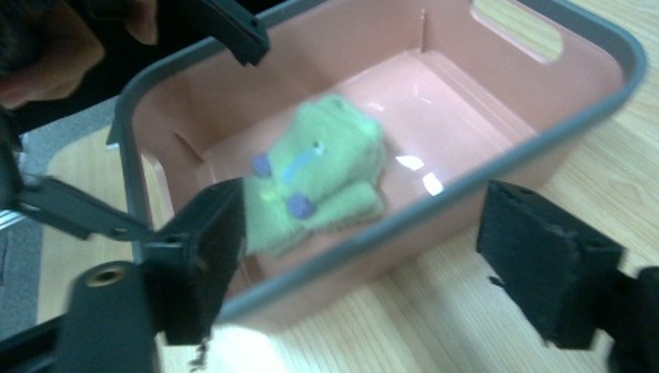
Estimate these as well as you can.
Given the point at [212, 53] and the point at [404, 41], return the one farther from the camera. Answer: the point at [404, 41]
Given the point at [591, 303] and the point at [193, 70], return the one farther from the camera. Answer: the point at [193, 70]
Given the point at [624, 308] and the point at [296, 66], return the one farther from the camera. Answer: the point at [296, 66]
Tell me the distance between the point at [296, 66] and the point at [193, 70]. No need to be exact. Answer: roughly 3 inches
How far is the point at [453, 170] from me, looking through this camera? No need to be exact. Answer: roughly 10 inches
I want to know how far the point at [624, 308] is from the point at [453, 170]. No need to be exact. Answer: roughly 8 inches
